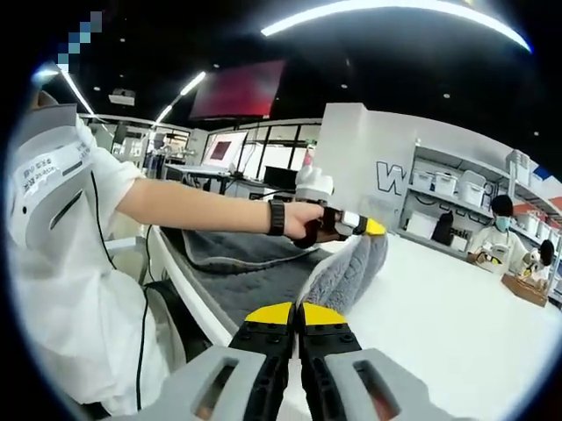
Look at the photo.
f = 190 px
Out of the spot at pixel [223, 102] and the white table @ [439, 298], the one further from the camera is the spot at pixel [223, 102].
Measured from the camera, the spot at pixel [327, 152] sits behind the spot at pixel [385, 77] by one hundred twenty-two centimetres.
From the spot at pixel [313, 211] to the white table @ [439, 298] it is thirty-four centimetres.
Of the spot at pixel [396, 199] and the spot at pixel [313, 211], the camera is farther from the spot at pixel [396, 199].
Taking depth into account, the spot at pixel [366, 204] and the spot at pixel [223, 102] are one hundred ninety-five centimetres apart.
